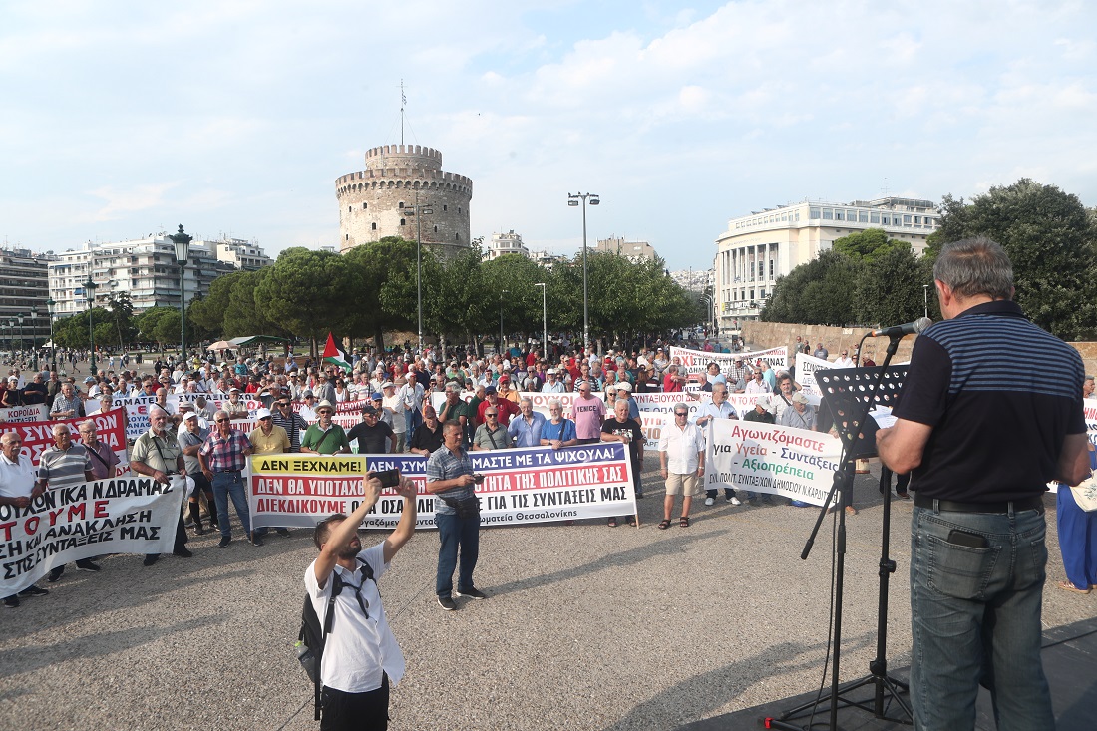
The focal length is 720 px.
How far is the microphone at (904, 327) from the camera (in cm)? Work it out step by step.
Edge pixels: (869, 335), (931, 319)
Actual size across the view ~ 30.3 cm
Apparent size = sqrt((931 - 869)**2 + (335 - 319)**2) = 64 px
Distance = focal length * actual size / apparent size = 720 * 30.3 / 64 = 340.9 cm
